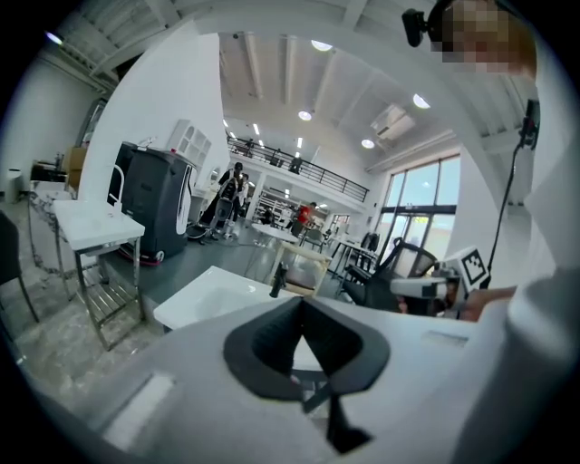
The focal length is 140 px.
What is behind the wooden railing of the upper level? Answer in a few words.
The railing is black, not wooden.
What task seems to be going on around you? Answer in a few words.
Testing or demonstrating a hand-held gripper
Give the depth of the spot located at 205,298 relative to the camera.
about 0.44 m
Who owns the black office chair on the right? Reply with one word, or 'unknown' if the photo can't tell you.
Unknown
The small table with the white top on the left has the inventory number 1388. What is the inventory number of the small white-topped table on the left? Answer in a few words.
Number 1388
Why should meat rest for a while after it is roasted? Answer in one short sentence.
Resting lets the juices settle so the meat stays moist when it is cut.
